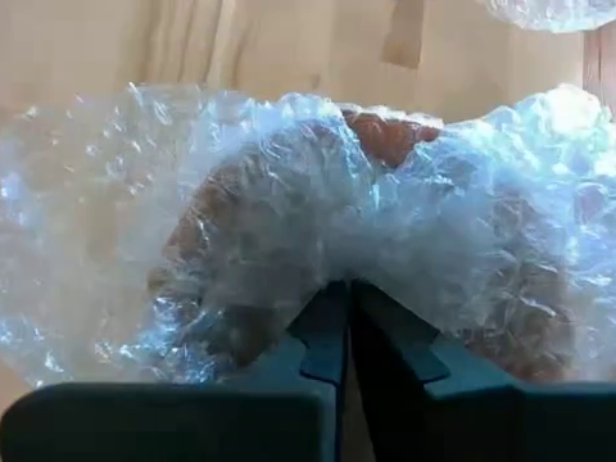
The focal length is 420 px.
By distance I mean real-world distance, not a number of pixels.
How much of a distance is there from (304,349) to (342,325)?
12 mm

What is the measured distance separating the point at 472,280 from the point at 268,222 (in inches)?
2.00

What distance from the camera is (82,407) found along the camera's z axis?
3.5cm

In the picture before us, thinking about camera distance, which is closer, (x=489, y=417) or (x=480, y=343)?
(x=489, y=417)

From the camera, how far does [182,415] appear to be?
0.035 m

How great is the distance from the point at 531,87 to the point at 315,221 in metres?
0.159

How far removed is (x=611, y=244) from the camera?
0.104 metres

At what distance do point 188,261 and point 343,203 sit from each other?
0.134ft

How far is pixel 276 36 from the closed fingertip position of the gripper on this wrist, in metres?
0.127

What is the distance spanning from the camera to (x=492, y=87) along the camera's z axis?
19.3 centimetres

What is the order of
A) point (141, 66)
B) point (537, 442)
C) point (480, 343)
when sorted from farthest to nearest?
1. point (141, 66)
2. point (480, 343)
3. point (537, 442)

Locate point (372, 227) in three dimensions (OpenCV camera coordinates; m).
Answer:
(0.015, -0.001, 0.098)

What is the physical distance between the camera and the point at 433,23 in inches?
7.56

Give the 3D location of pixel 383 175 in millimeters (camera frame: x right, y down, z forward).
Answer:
(18, -13, 100)

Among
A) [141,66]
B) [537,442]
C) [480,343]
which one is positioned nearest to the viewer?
[537,442]

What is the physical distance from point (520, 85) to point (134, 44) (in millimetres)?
174

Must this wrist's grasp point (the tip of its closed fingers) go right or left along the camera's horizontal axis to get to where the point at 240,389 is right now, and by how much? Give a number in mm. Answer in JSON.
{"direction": "left", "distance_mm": 19}

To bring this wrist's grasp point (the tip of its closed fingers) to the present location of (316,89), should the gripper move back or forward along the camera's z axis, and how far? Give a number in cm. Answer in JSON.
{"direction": "forward", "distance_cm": 6.9}

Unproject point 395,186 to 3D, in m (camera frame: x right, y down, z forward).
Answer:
(0.021, -0.010, 0.098)

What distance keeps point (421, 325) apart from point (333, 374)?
0.024m

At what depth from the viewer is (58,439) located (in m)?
0.036

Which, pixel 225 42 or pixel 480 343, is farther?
pixel 225 42

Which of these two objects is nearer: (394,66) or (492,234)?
(492,234)

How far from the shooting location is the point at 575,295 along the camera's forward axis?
0.329 feet

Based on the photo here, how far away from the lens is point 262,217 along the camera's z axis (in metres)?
0.102

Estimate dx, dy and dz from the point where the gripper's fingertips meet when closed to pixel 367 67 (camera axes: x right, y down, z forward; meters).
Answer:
(0.013, -0.091, 0.075)

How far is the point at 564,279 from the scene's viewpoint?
0.100 metres
